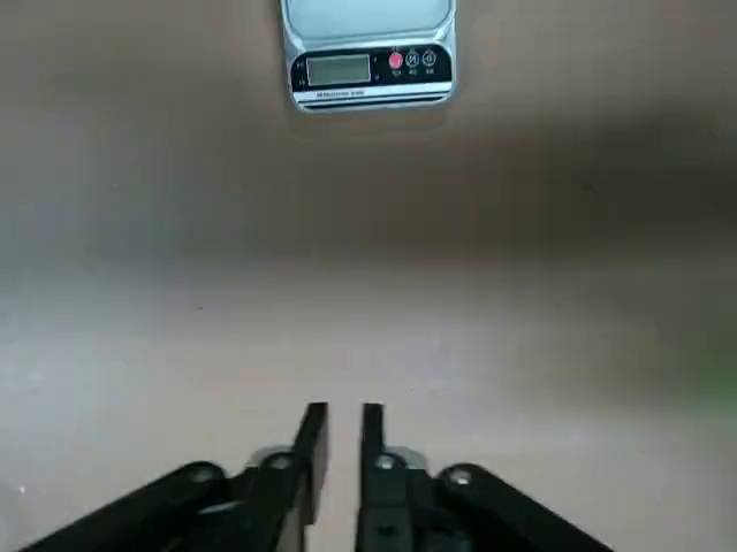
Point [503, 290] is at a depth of 45.1 centimeters.
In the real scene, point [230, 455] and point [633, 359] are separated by 44.1 centimeters, point to point.
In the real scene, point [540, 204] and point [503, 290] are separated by 9.2 centimeters, point to point.
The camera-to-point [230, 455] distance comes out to 47.4 centimeters.
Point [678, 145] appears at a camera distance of 43.0 centimeters.
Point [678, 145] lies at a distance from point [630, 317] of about 17.6 centimeters.
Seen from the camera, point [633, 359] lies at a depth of 47.1 centimeters.
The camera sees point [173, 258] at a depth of 43.3 centimeters.
